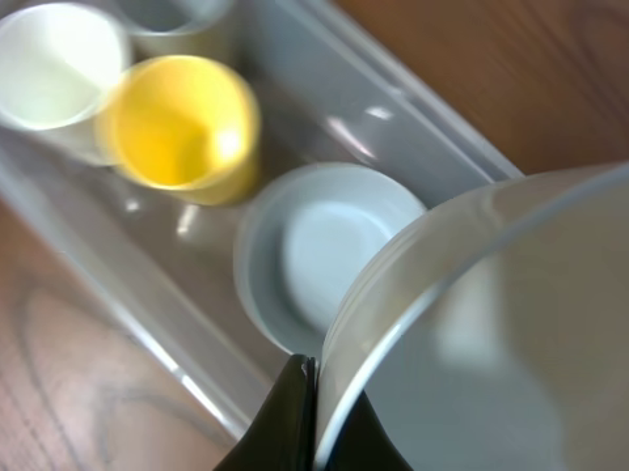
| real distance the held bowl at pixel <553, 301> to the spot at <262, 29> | 10 inches |
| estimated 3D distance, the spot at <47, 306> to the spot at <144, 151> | 5 inches |
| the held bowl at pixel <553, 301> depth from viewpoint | 6 inches |
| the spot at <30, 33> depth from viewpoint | 9 inches |
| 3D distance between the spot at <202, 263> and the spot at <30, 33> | 6 inches |
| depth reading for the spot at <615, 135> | 13 inches |
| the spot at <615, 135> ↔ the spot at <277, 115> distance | 10 inches |
